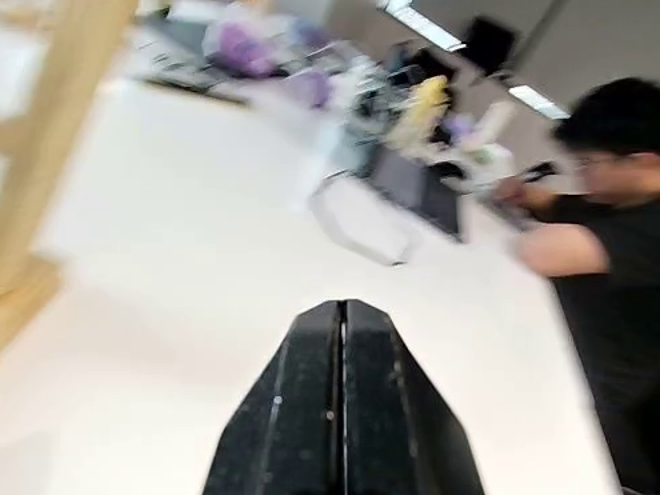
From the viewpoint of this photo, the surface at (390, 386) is 62 millimetres away.
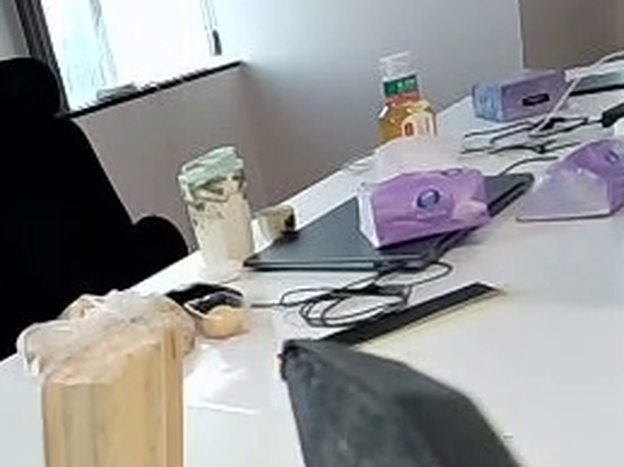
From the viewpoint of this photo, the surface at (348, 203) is 1141 millimetres away.
